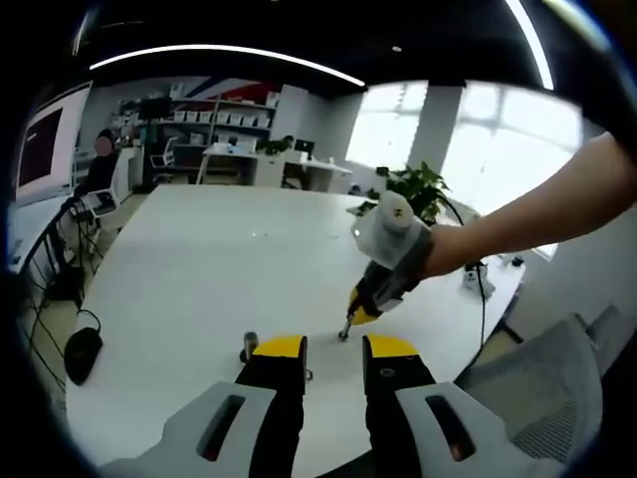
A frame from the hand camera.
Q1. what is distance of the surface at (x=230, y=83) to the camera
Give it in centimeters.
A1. I'd say 354.3 cm.

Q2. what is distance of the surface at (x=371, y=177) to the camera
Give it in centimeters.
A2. I'd say 352.5 cm.

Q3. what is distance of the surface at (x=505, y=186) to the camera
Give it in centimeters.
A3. I'd say 169.8 cm.

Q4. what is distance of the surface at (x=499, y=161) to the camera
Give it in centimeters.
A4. I'd say 171.2 cm.

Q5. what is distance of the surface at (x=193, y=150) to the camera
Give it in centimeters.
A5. I'd say 372.1 cm.

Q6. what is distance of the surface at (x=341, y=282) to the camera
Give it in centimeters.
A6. I'd say 50.6 cm.

